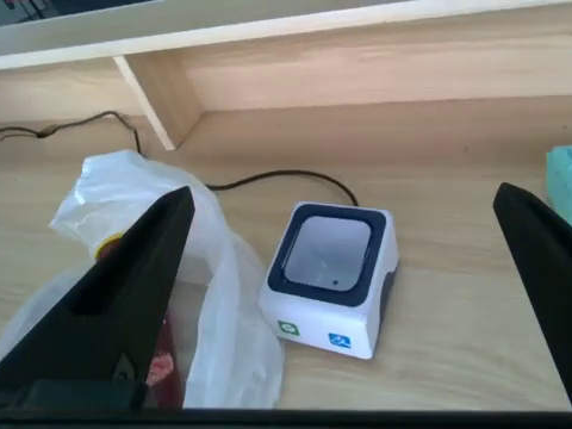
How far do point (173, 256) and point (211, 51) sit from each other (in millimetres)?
559

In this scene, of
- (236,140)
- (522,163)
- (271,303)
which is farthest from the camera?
(236,140)

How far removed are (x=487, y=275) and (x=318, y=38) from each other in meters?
0.38

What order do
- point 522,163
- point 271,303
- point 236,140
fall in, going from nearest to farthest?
1. point 271,303
2. point 522,163
3. point 236,140

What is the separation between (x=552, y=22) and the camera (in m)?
0.42

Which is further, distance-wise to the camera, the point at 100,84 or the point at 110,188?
the point at 100,84

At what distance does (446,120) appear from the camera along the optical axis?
0.51 meters

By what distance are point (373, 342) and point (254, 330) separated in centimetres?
9.3

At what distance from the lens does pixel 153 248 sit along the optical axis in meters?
0.10

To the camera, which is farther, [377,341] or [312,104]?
[312,104]

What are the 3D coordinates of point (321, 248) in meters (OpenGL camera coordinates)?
(0.029, -0.028, -0.322)

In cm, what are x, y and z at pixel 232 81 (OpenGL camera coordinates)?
(-8.2, 20.9, -62.2)

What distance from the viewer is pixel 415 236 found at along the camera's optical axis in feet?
1.28

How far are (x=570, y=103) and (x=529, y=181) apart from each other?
16.1cm

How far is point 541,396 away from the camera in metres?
0.26

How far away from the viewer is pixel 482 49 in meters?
0.46

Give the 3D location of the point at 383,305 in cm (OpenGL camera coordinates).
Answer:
(8.1, -7.6, -31.9)

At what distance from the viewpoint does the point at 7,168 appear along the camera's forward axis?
73.1cm

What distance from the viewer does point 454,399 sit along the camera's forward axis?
27.5 centimetres

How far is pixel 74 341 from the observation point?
7.2cm

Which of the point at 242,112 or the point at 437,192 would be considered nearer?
the point at 437,192

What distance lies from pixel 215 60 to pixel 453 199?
1.355ft

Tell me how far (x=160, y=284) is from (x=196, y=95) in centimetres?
61.8
